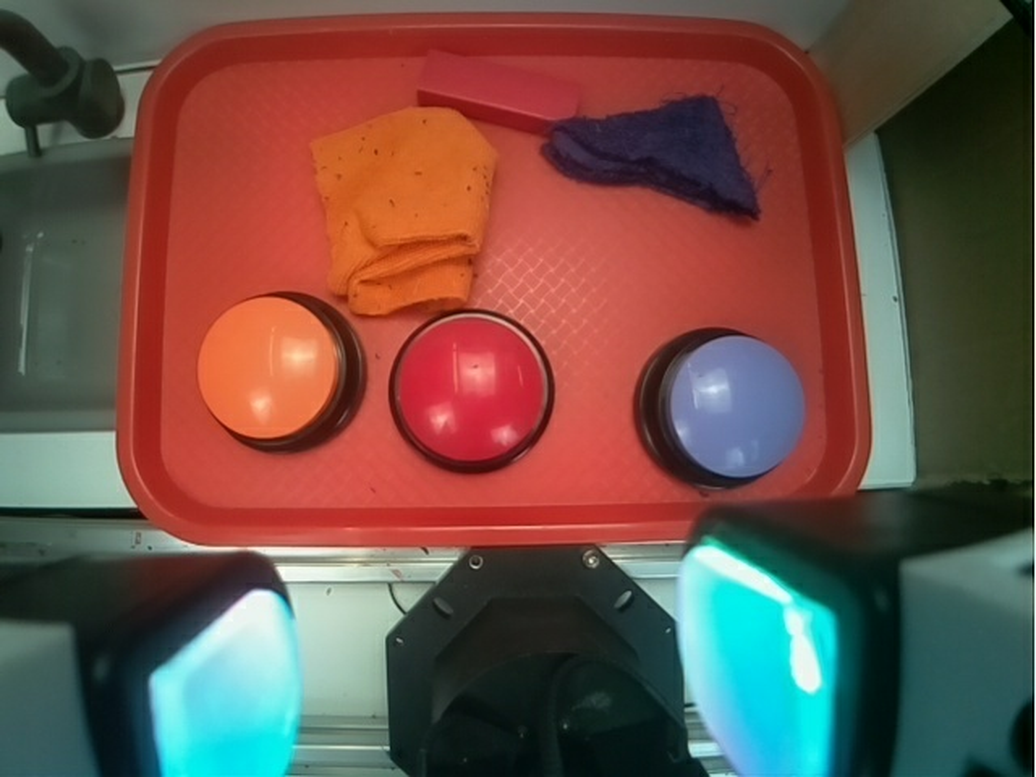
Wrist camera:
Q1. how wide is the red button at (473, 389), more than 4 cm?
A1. Yes.

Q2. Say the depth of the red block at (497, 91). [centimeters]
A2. 30 cm.

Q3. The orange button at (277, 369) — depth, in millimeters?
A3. 271 mm.

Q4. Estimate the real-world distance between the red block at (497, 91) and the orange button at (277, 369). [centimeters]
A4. 20 cm.

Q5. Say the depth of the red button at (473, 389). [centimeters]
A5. 27 cm.

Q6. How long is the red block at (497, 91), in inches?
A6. 4 in.

